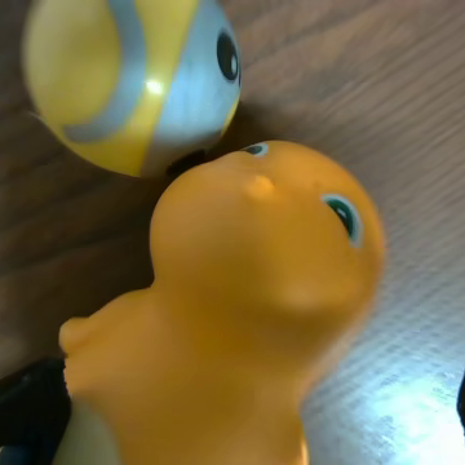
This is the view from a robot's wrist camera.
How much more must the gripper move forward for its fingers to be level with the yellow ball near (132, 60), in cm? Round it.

Around 3cm forward.

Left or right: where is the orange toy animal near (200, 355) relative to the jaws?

The answer is left.

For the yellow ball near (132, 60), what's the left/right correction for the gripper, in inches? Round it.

1in to the left.

